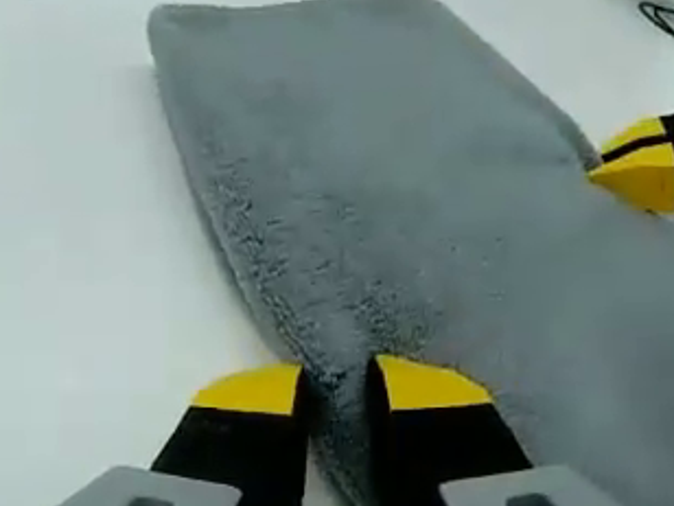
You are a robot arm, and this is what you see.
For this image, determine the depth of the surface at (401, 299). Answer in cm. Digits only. 13.6
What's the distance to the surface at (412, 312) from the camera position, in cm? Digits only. 13.5
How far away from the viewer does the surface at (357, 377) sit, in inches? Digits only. 4.8
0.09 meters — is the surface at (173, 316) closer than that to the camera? no
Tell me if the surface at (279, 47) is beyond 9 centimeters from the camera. yes
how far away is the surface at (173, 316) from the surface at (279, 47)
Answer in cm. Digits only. 13.1
